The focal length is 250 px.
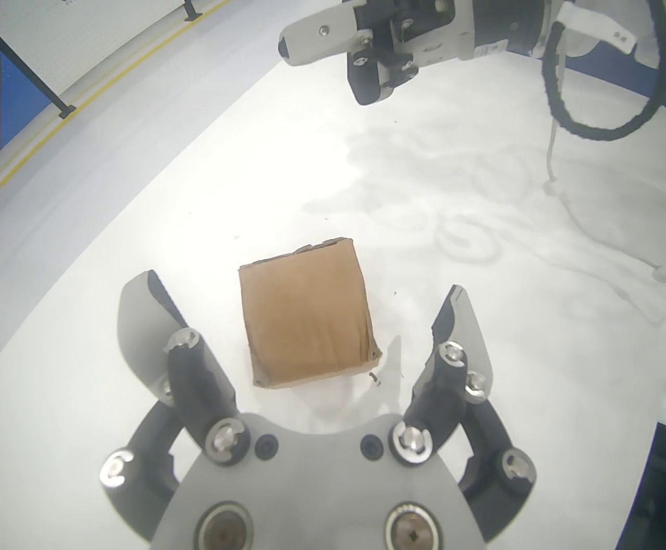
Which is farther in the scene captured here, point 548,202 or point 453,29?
point 548,202

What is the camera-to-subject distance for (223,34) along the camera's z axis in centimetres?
191.8

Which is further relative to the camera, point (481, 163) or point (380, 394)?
point (481, 163)

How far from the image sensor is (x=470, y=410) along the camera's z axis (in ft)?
0.255

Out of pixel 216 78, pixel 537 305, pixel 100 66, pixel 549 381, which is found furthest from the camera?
pixel 100 66

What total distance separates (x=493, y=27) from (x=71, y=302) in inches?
19.23

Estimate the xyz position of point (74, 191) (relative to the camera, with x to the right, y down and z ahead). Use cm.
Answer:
(-154.9, -51.6, 144.6)

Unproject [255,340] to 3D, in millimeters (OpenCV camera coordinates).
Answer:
(-40, 38, 144)

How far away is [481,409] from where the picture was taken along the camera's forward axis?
7.6 centimetres

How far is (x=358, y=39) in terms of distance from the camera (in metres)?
0.140

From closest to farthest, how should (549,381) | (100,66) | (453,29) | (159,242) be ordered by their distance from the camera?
(453,29) → (549,381) → (159,242) → (100,66)

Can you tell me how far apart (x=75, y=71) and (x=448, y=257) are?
3066mm

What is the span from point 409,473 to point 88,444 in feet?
1.084

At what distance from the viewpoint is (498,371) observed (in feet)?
0.641

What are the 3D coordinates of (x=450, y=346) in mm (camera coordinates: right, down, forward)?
(45, 25, 87)

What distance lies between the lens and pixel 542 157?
0.266m

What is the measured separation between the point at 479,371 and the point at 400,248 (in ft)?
0.599

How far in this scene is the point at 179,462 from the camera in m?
0.205

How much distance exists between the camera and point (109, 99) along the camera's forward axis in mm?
1838

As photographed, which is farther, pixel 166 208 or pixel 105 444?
pixel 166 208

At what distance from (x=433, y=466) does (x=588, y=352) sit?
0.234 m

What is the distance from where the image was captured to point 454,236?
24.7 centimetres

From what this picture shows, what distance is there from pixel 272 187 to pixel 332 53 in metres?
0.185
